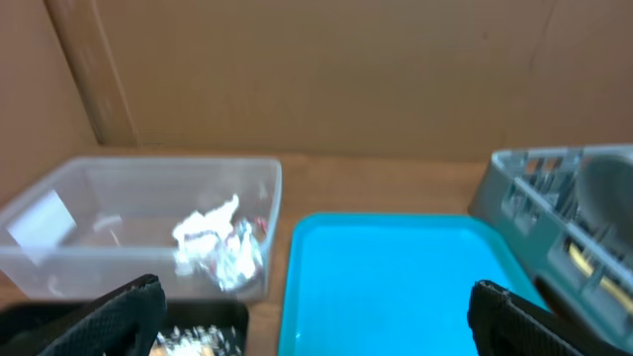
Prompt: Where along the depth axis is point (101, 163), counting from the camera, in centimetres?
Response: approximately 47.5 centimetres

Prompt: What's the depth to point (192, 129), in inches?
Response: approximately 27.9 inches

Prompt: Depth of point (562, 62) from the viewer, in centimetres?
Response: approximately 57.0 centimetres

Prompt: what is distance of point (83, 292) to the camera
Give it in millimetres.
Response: approximately 367 millimetres

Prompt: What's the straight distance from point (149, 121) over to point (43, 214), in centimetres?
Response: approximately 34.2 centimetres

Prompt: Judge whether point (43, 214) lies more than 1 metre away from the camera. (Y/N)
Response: N

